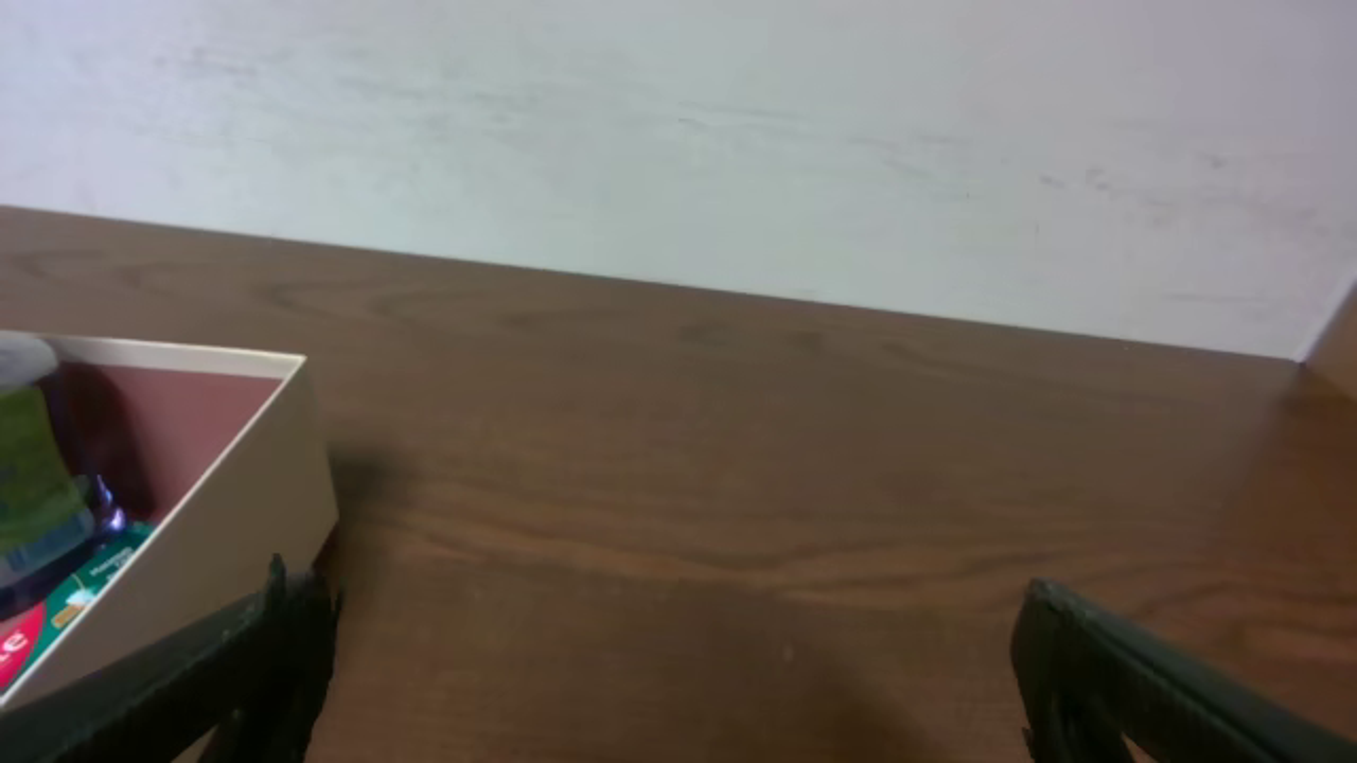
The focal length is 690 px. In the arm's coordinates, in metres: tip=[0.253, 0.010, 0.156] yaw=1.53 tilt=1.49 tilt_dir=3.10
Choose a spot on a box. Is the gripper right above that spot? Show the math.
Box: pixel (196, 414)
Going straight down, the gripper lands: below the image
Offset right in the image ≈ -0.207 m
Offset up in the image ≈ 0.187 m
Image right, in the arm's axes = (cos(yaw), sin(yaw)) = (cos(1.53), sin(1.53)) = (0.041, 0.999)
Image up, in the arm's axes = (-sin(yaw), cos(yaw)) = (-0.999, 0.041)
Move = offset right × image right + offset up × image up = -0.207 × (0.041, 0.999) + 0.187 × (-0.999, 0.041) = (-0.195, -0.199) m
Target = tip + move = (0.253, 0.010) + (-0.195, -0.199) = (0.058, -0.189) m
Length of the move = √((-0.195)² + (-0.199)²) = 0.279 m
Lined up (within 0.02 m)? 0.279 ≥ 0.02, so no
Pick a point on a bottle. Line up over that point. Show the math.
Bottle: pixel (58, 509)
Going straight down, the gripper lands: below the image
Offset right in the image ≈ -0.240 m
Offset up in the image ≈ 0.143 m
Image right, in the arm's axes = (cos(yaw), sin(yaw)) = (cos(1.53), sin(1.53)) = (0.041, 0.999)
Image up, in the arm's axes = (-sin(yaw), cos(yaw)) = (-0.999, 0.041)
Move = offset right × image right + offset up × image up = -0.240 × (0.041, 0.999) + 0.143 × (-0.999, 0.041) = (-0.153, -0.234) m
Target = tip + move = (0.253, 0.010) + (-0.153, -0.234) = (0.100, -0.224) m
Length of the move = √((-0.153)² + (-0.234)²) = 0.280 m
Lined up before moving (within 0.02 m)? 0.280 ≥ 0.02, so no
